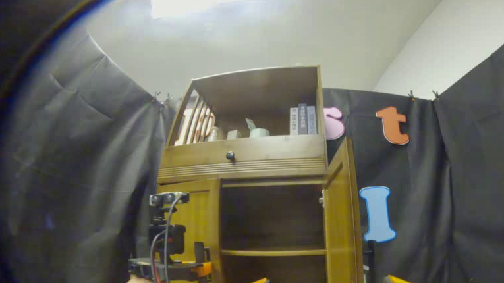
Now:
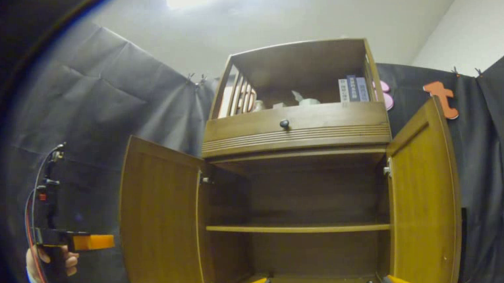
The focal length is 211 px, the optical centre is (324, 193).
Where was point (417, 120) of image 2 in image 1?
[337, 159]
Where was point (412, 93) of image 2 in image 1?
[364, 119]
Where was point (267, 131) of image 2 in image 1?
[215, 162]
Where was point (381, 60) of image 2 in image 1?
[340, 85]
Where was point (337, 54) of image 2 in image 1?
[291, 82]
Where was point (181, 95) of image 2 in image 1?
[146, 114]
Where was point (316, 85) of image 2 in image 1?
[272, 111]
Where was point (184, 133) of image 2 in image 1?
[146, 153]
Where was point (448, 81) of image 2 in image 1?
[403, 106]
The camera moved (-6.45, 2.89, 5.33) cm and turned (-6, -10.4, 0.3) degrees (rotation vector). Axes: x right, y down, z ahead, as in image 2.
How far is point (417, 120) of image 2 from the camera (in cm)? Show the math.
In image 1: (337, 159)
Lens distortion: too large to triangulate
Estimated depth ≈ 31.2 cm
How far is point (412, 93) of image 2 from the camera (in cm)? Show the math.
In image 1: (364, 119)
Lens distortion: too large to triangulate
Estimated depth ≈ 101.2 cm
